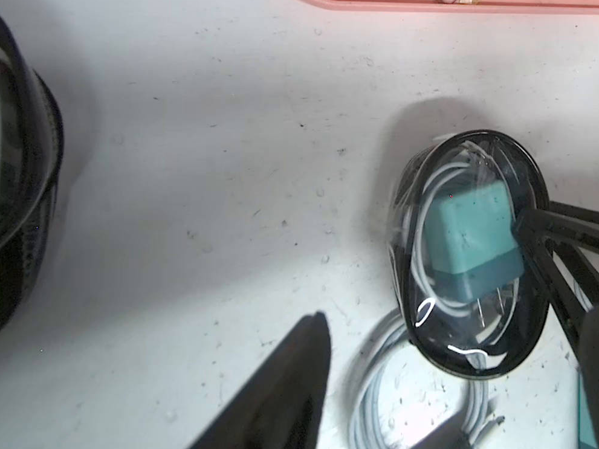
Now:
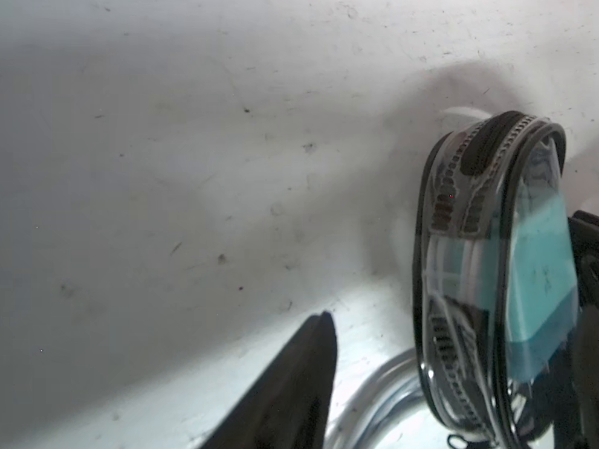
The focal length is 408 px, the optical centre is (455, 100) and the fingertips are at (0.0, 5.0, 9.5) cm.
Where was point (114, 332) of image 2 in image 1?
[217, 265]
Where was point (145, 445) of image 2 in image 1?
[233, 344]
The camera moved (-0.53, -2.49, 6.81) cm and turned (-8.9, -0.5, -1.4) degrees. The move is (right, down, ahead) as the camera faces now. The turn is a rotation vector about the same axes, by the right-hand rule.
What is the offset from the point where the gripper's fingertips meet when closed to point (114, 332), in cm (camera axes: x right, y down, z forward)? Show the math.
Match in image 1: (217, 265)
Lens distortion: small
Corrected for the turn = (217, 265) rotated by (8.9, 0.5, 1.4) degrees = (230, 189)
Disparity in y = 189 − 332 = -143 px
Pixels from centre = 189 − 100 = 89 px
Depth = (focal length × move down − pixels from centre × move ahead) / disparity = (408 × (-2.49) − 89 × 6.81) / (-143) = (-1015.92 − 606.09) / (-143) = -1622.01 / (-143) = 11.3 cm
Right of the camera ≈ -9.4 cm
Down from the camera ≈ 6.0 cm
Offset = (right, down, depth) − fingertips = (-9.4, 6.0, 11.3) − (0.0, 5.0, 9.5) = (-9.4, 1.0, 1.8) cm
Is that point where the fingertips would close? no
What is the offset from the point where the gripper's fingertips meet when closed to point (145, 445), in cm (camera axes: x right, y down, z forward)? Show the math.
Match in image 1: (233, 344)
Lens distortion: small
Corrected for the turn = (233, 344) rotated by (8.9, 0.5, 1.4) degrees = (249, 259)
Disparity in y = 259 − 445 = -186 px
Pixels from centre = 259 − 100 = 159 px
Depth = (focal length × move down − pixels from centre × move ahead) / disparity = (408 × (-2.49) − 159 × 6.81) / (-186) = (-1015.92 − 1082.79) / (-186) = -2098.71 / (-186) = 11.3 cm
Right of the camera ≈ -8.6 cm
Down from the camera ≈ 9.0 cm
Offset = (right, down, depth) − fingertips = (-8.6, 9.0, 11.3) − (0.0, 5.0, 9.5) = (-8.6, 4.0, 1.8) cm
Is that point where the fingertips would close? no
